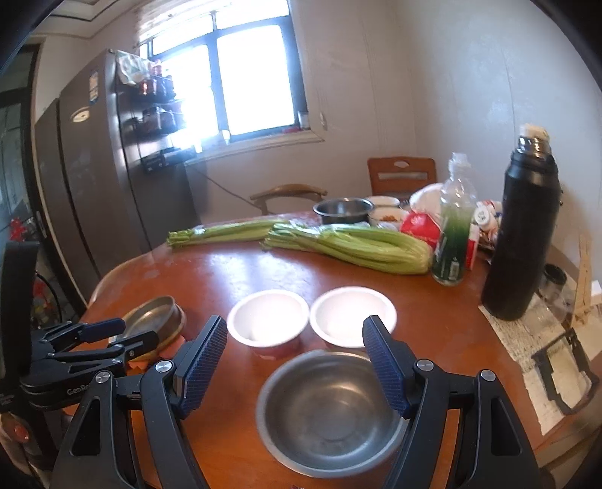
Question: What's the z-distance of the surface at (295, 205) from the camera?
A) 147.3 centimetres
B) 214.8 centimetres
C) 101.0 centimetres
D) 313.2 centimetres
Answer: A) 147.3 centimetres

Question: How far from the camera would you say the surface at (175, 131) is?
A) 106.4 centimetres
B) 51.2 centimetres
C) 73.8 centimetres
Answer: A) 106.4 centimetres

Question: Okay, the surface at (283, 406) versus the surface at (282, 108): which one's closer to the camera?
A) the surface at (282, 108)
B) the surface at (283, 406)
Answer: B) the surface at (283, 406)

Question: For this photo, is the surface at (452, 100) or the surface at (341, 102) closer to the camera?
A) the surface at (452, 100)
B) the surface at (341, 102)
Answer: A) the surface at (452, 100)

